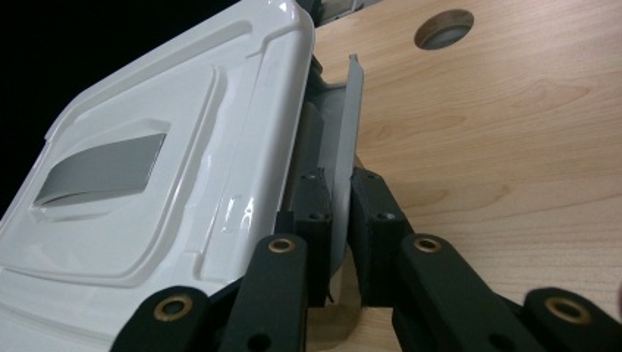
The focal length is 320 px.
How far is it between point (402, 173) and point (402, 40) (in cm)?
14.9

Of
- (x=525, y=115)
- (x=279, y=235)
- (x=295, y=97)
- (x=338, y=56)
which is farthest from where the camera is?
(x=338, y=56)

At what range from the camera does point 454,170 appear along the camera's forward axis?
0.672 ft

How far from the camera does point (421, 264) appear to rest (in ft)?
0.215

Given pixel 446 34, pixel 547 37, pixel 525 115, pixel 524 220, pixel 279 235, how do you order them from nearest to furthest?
pixel 279 235 → pixel 524 220 → pixel 525 115 → pixel 547 37 → pixel 446 34

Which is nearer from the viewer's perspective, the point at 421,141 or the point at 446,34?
the point at 421,141

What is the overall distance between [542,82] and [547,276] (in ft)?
0.411

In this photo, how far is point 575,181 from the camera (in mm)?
166

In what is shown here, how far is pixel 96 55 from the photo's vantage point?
3.263ft

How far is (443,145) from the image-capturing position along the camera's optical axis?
218mm

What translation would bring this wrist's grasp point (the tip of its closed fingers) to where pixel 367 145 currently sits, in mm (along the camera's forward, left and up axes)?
(142, -37, 30)

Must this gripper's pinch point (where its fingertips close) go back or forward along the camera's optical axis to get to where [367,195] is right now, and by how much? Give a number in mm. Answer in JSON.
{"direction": "back", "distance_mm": 24}

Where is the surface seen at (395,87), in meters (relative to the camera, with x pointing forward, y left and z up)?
(0.272, -0.073, 0.076)

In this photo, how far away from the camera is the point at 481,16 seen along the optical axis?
0.262 metres

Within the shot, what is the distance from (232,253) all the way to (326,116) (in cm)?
8.4

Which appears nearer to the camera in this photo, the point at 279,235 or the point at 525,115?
the point at 279,235

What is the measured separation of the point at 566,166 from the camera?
172 millimetres

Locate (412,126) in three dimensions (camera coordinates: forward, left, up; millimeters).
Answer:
(240, -78, 37)

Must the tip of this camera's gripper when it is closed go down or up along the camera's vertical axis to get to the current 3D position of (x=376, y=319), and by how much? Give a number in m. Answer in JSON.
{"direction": "down", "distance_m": 0.076}

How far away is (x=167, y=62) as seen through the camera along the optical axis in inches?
8.07

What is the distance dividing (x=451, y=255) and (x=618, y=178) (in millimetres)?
153

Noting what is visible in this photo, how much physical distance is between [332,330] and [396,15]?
0.984 ft

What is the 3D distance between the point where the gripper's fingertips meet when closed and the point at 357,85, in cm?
5.4

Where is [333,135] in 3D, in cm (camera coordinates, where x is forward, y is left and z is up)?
(13.5, -1.0, 1.7)

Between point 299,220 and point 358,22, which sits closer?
point 299,220

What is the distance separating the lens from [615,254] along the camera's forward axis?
0.144m
